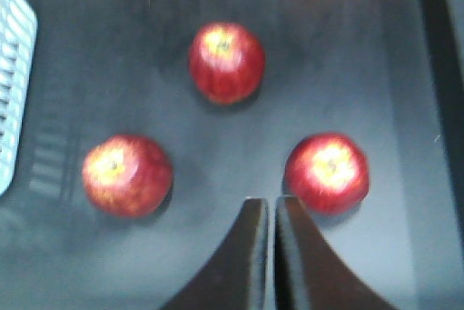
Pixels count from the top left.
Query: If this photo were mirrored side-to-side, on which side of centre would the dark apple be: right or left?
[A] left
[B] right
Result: B
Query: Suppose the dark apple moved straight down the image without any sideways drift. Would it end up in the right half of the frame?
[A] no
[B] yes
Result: A
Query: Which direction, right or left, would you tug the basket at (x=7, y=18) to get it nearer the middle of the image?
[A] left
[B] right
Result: B
